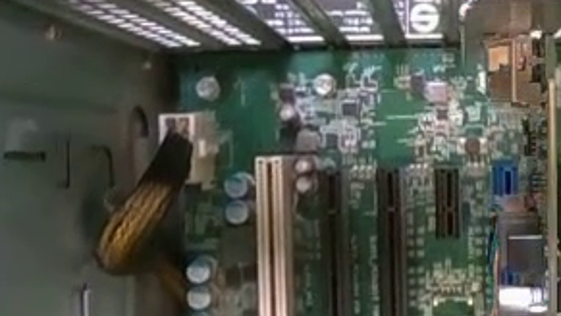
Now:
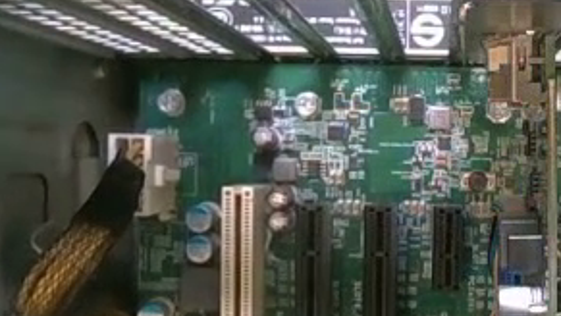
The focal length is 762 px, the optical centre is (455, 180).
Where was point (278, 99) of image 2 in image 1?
[299, 81]
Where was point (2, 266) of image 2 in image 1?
[84, 222]
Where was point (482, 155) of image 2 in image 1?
[475, 122]
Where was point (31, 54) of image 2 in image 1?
[97, 49]
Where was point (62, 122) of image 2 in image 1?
[121, 106]
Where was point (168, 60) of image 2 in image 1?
[203, 53]
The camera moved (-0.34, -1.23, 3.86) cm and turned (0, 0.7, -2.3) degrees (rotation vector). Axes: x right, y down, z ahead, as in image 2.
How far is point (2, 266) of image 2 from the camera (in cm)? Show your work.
Same point in image 1: (84, 222)
Lens distortion: small
With the camera's turn undone = (84, 222) rotated by (0, -0.7, 2.3) degrees = (71, 207)
Parallax in x = 71 - 2 = 69 px
Pixels from centre = 71 - 455 = -384 px
Depth = (focal length * move right - pixels from centre * move ahead) / parallax = (762 * (-0.34) - (-384) * 3.86) / 69 = (-259.08 - (-1482.24)) / 69 = 1223.16 / 69 = 17.7 cm
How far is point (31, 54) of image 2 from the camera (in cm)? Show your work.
Same point in image 1: (97, 49)
Lens distortion: small
With the camera's turn undone = (97, 49) rotated by (0, -0.7, 2.3) degrees = (91, 34)
Parallax in x = 91 - 31 = 60 px
Pixels from centre = 91 - 455 = -364 px
Depth = (focal length * move right - pixels from centre * move ahead) / parallax = (762 * (-0.34) - (-364) * 3.86) / 60 = (-259.08 - (-1405.04)) / 60 = 1145.96 / 60 = 19.1 cm
